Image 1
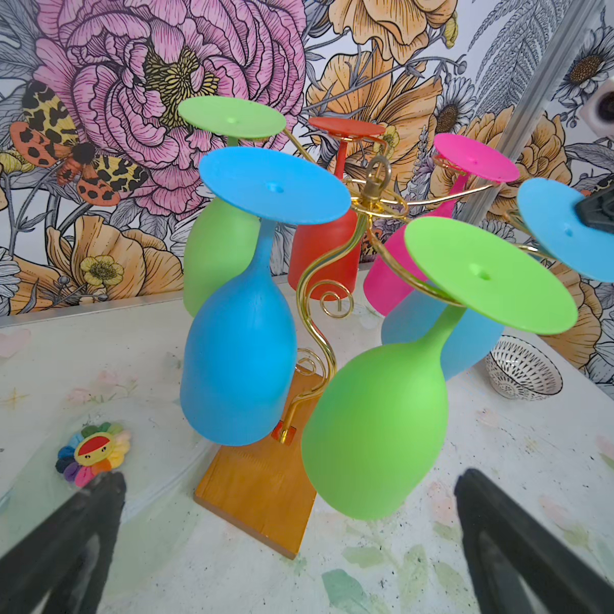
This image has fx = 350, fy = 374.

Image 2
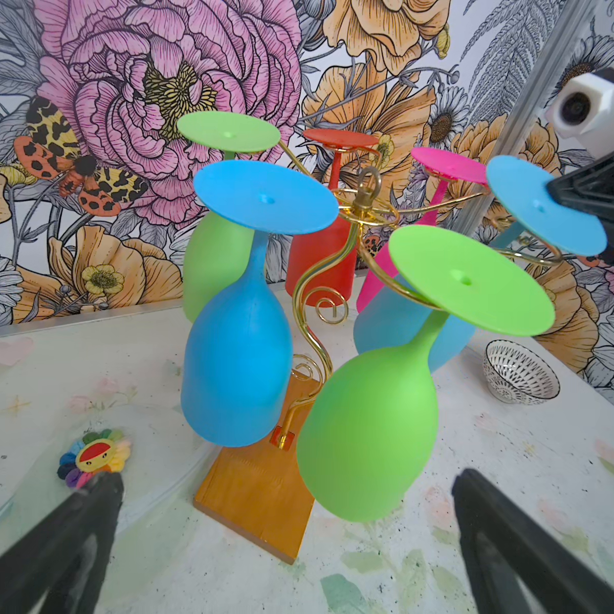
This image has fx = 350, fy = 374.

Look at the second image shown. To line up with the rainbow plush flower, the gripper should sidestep left.
